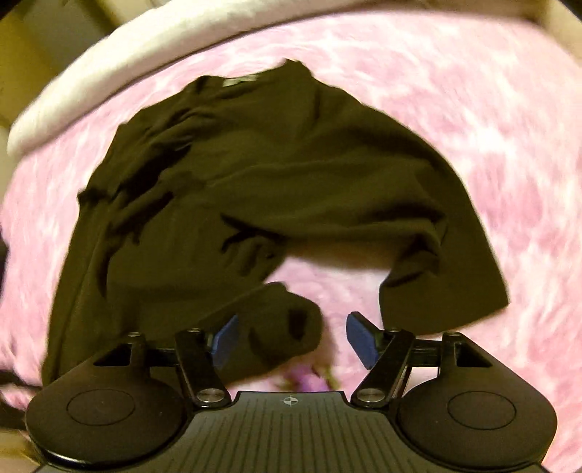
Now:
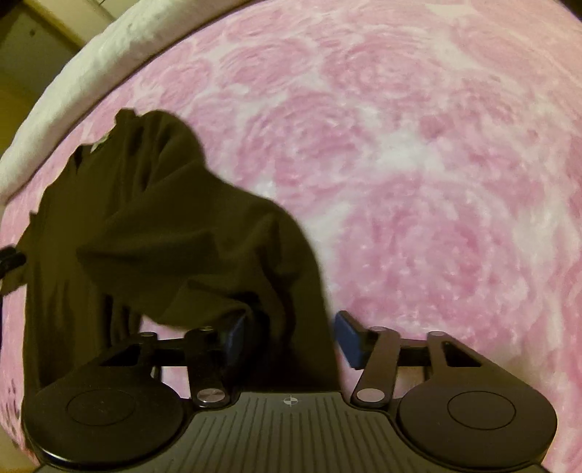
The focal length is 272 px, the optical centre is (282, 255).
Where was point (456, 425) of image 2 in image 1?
on the gripper
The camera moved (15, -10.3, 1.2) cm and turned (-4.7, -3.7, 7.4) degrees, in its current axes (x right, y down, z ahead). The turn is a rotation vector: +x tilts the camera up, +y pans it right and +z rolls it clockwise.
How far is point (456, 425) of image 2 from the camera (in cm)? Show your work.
Match in image 1: it moves with the camera, so can't triangulate
Estimated depth ~ 4.2 cm
